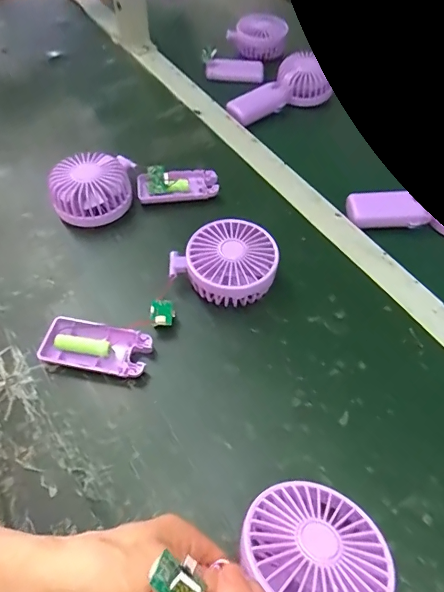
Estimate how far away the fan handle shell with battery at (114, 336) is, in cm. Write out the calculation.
Edge pixels: (46, 331), (152, 353)
True size ~ 9.6 cm
Size in the image = sqrt((152 - 46)**2 + (353 - 331)**2) = 108 px
Focal length ~ 420 px
Depth = focal length * true size / size in the image = 420 * 9.6 / 108 = 37.3 cm
